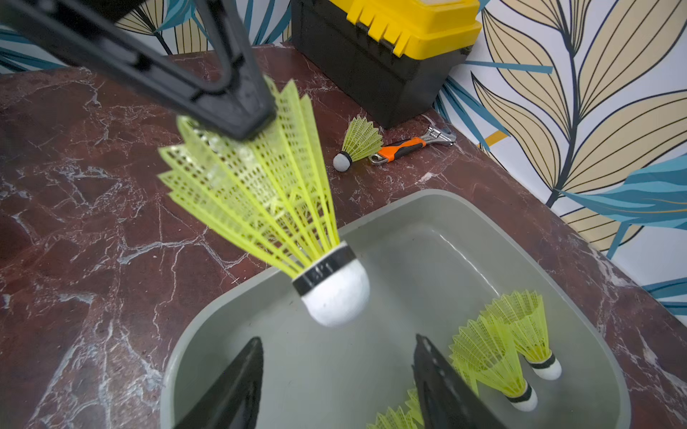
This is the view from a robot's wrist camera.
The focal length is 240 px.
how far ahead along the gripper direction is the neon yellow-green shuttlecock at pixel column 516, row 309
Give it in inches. 5.7 inches
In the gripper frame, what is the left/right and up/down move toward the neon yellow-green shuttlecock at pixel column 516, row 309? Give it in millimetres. 208 millimetres right, 134 millimetres down
